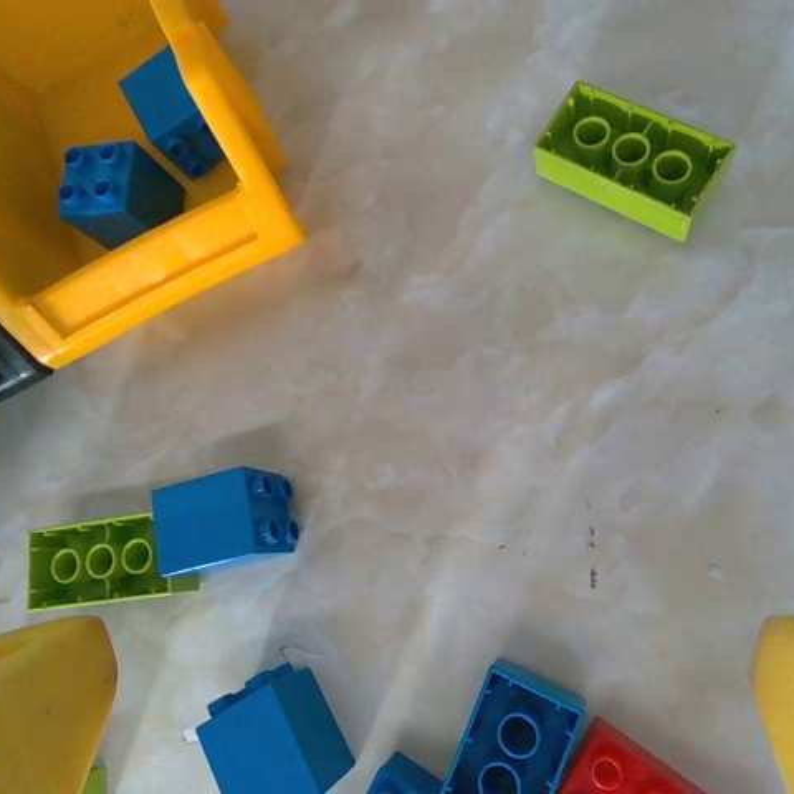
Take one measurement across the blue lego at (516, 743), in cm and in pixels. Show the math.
Actual size ≈ 3.2 cm
Opposite edges: (468, 724), (567, 764)
Apparent size = √((567 − 468)² + (764 − 724)²) = 107 px
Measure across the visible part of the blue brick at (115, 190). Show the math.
Actual size ≈ 4.2 cm
Opposite edges: (80, 230), (148, 156)
Apparent size = √((148 − 80)² + (230 − 156)²) = 100 px
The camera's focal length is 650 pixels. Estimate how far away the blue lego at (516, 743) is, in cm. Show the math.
Depth = focal length × actual size ÷ apparent size = 650 × 3.2 ÷ 107 = 19.4 cm
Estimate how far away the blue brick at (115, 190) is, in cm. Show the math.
Depth = focal length × actual size ÷ apparent size = 650 × 4.2 ÷ 100 = 27.3 cm
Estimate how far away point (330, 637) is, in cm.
24.4
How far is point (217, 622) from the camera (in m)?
0.255
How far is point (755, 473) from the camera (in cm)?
22.1
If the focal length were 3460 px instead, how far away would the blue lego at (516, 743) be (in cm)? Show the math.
Depth = focal length × actual size ÷ apparent size = 3460 × 3.2 ÷ 107 = 103.5 cm
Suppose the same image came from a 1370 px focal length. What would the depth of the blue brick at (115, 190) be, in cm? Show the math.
Depth = focal length × actual size ÷ apparent size = 1370 × 4.2 ÷ 100 = 57.5 cm
